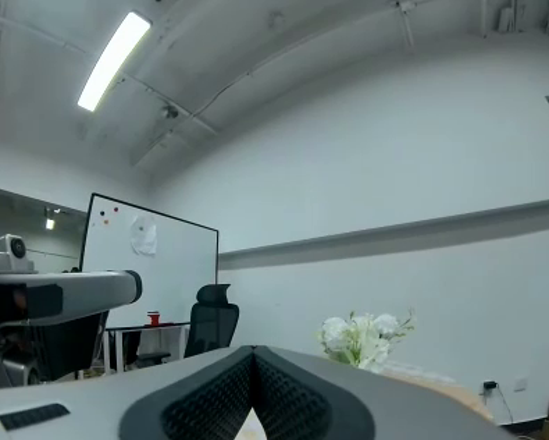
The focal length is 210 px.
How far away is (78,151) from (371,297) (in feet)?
12.51

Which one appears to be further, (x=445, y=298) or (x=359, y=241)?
(x=359, y=241)

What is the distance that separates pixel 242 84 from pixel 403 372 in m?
2.46

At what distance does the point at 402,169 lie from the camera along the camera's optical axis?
4.119ft

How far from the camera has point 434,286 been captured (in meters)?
1.07

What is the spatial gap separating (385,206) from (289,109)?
51.25 inches

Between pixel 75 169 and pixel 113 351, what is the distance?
242.7cm

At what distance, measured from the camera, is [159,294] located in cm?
134.1

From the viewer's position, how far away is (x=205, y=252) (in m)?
1.81

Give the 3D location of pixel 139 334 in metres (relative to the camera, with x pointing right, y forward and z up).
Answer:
(-1.674, 2.056, -1.400)

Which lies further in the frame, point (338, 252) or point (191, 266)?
point (191, 266)

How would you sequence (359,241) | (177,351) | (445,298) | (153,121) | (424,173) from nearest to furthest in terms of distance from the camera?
(445,298)
(424,173)
(359,241)
(177,351)
(153,121)

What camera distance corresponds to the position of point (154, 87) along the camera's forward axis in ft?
6.33

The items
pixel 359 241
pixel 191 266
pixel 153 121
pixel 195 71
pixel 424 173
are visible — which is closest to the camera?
pixel 424 173

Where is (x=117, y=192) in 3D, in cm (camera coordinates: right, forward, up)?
(-233.1, 266.2, 45.9)

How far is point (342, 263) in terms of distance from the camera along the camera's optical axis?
1431 mm

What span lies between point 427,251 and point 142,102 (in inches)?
122.19

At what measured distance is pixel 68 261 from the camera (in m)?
4.47

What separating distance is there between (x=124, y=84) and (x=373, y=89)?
244.0 centimetres

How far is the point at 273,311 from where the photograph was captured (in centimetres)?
163.1

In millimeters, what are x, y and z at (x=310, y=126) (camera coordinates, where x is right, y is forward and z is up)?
(314, 1744, 810)

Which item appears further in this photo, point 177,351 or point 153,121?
point 153,121

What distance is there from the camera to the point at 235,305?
1322 mm
